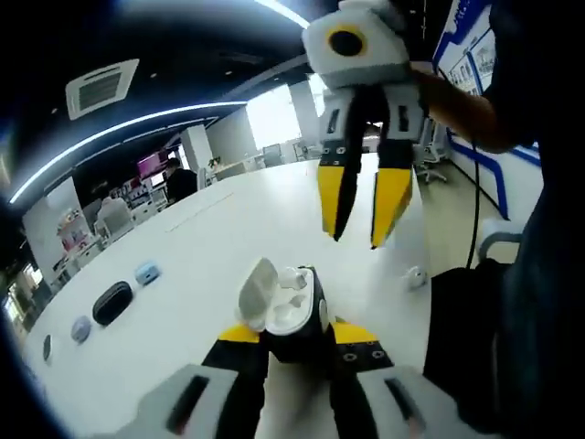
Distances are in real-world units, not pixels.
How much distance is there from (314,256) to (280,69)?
4.71 meters

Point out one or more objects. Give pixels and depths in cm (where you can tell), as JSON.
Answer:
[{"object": "open white earbud case", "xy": [280, 303], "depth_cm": 9.6}, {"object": "black oval case", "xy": [111, 303]}, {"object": "white table", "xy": [228, 229], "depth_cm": 34.5}]

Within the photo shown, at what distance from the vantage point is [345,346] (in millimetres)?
72

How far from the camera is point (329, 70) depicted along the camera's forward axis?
0.11 metres

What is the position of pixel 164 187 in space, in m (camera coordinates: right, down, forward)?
(-2.159, -0.704, 2.579)

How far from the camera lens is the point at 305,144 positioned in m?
4.40

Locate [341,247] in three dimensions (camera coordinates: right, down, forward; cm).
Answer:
(4.9, 1.9, 20.7)

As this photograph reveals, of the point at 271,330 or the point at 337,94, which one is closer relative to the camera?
the point at 271,330

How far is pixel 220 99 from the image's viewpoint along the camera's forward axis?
3943 millimetres

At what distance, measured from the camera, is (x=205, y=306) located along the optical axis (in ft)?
0.55

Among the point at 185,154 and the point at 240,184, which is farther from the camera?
the point at 185,154

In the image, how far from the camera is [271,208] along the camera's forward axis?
1.239ft

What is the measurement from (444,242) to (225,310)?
1.58m

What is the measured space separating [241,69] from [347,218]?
4393mm

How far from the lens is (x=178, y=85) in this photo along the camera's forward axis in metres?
2.33

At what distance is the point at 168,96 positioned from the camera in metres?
2.49

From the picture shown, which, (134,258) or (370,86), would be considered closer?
(370,86)

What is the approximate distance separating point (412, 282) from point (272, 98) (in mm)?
5742
